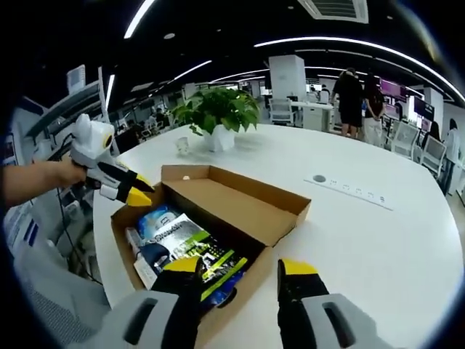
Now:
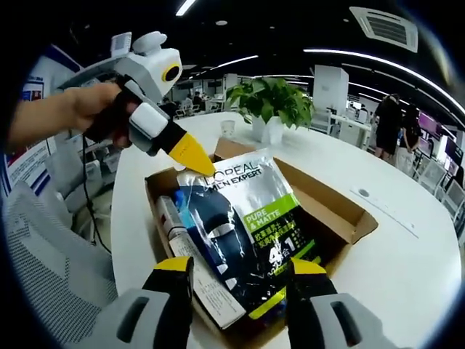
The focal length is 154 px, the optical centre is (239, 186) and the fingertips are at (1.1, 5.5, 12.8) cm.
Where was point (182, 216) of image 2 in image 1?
[146, 241]
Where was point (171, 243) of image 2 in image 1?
[135, 265]
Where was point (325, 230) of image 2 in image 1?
[245, 235]
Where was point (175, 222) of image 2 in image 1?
[140, 247]
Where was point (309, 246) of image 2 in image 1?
[228, 254]
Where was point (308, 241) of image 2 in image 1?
[226, 250]
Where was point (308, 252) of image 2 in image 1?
[227, 260]
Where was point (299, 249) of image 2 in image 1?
[218, 257]
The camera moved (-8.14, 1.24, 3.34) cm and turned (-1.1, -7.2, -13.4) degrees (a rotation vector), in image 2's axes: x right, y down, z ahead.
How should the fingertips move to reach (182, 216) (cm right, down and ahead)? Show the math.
Match in image 1: (146, 241)
Lens distortion: too large to triangulate
Depth ≈ 26.1 cm
Right of the camera ≈ -10.2 cm
Down from the camera ≈ 5.3 cm
Offset = (right, down, depth) - fingertips = (-10.2, 5.3, 26.1) - (1.1, 5.5, 12.8) = (-11.3, -0.2, 13.3) cm
Is that point where the fingertips would close? no
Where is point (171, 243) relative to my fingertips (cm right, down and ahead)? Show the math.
Match in image 1: (135, 265)
Lens distortion: too large to triangulate
Depth ≈ 16.3 cm
Right of the camera ≈ -8.2 cm
Down from the camera ≈ 6.9 cm
Offset = (right, down, depth) - fingertips = (-8.2, 6.9, 16.3) - (1.1, 5.5, 12.8) = (-9.3, 1.4, 3.5) cm
Is that point where the fingertips would close? no
